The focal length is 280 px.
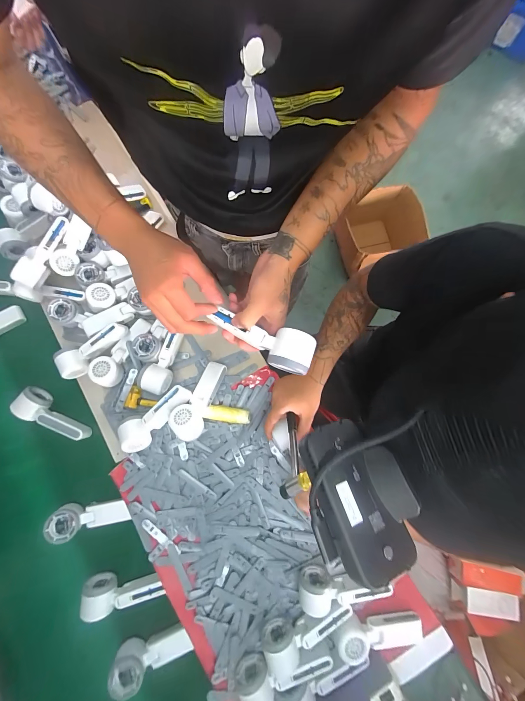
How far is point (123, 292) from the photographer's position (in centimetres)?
64.5

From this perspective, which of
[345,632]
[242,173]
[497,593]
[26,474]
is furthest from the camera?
[497,593]

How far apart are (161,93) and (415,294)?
407mm

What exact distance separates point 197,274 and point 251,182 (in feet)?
0.41

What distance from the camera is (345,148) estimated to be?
0.35 meters

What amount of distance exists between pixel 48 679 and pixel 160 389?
0.59m

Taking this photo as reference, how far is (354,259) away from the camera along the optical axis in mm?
1230

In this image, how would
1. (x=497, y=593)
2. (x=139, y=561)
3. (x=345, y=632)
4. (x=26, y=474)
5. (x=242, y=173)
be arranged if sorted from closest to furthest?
(x=242, y=173)
(x=345, y=632)
(x=139, y=561)
(x=26, y=474)
(x=497, y=593)

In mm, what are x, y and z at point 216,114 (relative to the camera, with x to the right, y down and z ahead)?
(-41, -211, 247)

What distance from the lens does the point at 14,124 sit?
29.6 centimetres

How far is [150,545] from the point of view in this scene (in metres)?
0.54

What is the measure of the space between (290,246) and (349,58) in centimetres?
18.7

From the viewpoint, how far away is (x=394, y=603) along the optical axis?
537 millimetres

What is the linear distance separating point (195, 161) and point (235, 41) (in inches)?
5.24

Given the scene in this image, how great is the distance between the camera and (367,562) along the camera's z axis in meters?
0.18

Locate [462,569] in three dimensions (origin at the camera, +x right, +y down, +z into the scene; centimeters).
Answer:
(61.6, 67.4, 86.2)

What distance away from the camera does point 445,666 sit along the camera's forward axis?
21.00 inches

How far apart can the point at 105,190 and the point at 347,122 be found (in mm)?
279

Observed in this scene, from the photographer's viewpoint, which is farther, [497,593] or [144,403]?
[497,593]

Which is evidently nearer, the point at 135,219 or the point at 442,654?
the point at 135,219

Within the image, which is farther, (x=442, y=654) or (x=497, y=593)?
(x=497, y=593)

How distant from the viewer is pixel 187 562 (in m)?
0.54

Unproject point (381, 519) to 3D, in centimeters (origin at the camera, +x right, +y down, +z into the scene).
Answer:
(8.2, 11.7, 19.3)
